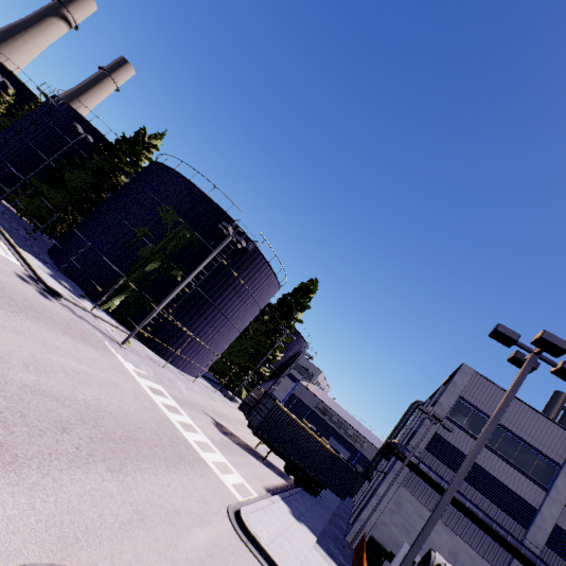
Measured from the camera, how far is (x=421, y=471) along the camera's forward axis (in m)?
22.2

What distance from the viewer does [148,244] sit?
27.1m

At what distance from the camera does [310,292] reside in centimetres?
4382

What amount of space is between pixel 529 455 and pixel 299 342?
3057 centimetres

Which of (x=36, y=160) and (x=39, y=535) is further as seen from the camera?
(x=36, y=160)

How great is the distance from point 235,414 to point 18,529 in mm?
28668

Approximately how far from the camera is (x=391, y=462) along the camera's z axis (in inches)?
1206

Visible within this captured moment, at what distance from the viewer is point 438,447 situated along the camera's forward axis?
23854 millimetres

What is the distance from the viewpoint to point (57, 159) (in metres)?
37.4

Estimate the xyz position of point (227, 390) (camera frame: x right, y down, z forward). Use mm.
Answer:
(-7047, 13689, 43087)

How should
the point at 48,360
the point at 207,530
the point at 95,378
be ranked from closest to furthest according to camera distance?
the point at 207,530 < the point at 48,360 < the point at 95,378

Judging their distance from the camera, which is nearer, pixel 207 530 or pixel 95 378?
pixel 207 530

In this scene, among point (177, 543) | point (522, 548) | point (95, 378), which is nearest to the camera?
point (177, 543)

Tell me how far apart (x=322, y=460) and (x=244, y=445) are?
6461 mm

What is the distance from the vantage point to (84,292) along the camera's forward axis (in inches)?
1018

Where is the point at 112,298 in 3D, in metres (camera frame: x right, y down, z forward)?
(-12.92, 1.19, 25.98)

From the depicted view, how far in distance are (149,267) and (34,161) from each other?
23.3 m

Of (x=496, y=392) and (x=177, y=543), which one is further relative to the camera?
(x=496, y=392)

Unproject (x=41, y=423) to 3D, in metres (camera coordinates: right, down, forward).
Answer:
(-6.07, 3.55, 8.62)

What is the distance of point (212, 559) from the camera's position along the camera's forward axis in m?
9.20

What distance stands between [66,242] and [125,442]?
23.5 meters

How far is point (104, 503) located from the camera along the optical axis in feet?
25.7

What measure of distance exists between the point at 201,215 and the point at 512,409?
27.7m
